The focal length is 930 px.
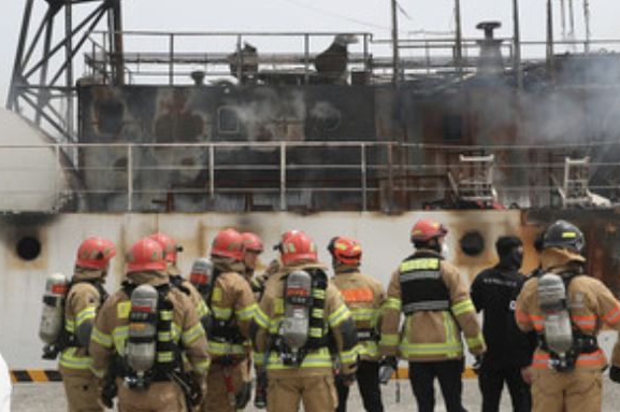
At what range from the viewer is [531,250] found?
13682mm

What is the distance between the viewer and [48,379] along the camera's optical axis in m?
12.7

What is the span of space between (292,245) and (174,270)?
4.65 ft

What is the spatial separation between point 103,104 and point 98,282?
832 centimetres

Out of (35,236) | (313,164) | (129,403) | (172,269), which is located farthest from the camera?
(313,164)

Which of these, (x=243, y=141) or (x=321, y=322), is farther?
(x=243, y=141)

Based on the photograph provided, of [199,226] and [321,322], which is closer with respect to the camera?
[321,322]

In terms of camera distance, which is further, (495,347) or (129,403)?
(495,347)

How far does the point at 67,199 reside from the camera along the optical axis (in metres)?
14.9

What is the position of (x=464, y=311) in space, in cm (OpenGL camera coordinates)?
(123, -83, -763)

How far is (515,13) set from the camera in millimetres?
18481

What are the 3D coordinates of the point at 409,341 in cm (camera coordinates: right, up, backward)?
(80, -109, -776)

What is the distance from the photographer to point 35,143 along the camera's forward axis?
14.8m

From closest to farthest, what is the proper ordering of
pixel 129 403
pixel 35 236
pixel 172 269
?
pixel 129 403, pixel 172 269, pixel 35 236

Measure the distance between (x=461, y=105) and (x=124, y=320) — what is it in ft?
35.7

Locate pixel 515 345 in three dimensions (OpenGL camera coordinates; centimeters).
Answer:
(175, -119, -825)

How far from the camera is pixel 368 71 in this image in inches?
635

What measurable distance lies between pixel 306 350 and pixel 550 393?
1.67m

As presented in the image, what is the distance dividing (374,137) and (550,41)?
11.6 feet

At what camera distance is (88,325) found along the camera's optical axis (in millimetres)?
6865

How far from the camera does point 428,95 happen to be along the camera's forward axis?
16.0 m

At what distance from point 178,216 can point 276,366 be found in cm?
675

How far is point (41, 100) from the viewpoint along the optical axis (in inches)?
698
